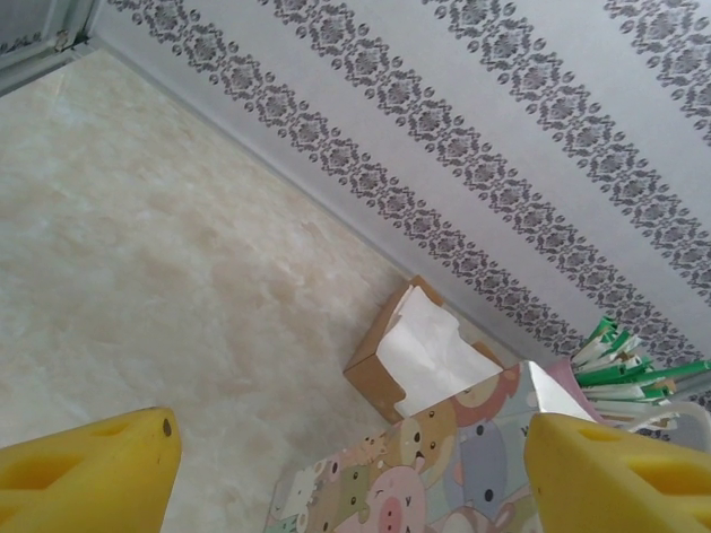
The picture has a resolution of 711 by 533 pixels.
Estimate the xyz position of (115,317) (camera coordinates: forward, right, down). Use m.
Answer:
(0.390, -0.213, 0.046)

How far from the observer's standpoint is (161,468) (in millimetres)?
86

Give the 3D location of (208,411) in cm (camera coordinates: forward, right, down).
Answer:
(39.8, -13.3, 13.2)

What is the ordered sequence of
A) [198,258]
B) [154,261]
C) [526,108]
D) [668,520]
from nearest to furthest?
[668,520] → [154,261] → [198,258] → [526,108]

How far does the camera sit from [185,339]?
0.424m

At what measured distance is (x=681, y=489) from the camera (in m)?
0.070

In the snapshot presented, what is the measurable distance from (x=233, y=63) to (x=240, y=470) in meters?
0.519

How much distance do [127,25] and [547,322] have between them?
85.2 centimetres

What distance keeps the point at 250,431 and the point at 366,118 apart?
0.452 metres

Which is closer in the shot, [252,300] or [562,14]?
[252,300]

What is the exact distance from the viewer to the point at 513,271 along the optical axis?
792 mm

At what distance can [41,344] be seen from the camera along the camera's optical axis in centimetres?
33.9

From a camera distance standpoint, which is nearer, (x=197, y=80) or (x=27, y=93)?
(x=27, y=93)

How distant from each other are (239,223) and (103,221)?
0.542 ft

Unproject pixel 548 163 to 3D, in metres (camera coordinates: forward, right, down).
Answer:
(0.661, 0.287, -0.153)

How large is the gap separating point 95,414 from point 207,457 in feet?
0.317

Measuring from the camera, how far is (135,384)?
36.9 cm

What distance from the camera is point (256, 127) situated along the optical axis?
2.200 feet

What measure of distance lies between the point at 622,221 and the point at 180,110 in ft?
2.265

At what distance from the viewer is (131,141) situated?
0.520 meters

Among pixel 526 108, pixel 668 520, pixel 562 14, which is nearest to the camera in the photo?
pixel 668 520

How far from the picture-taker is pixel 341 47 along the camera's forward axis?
1.933 feet

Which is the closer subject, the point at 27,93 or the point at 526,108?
the point at 27,93
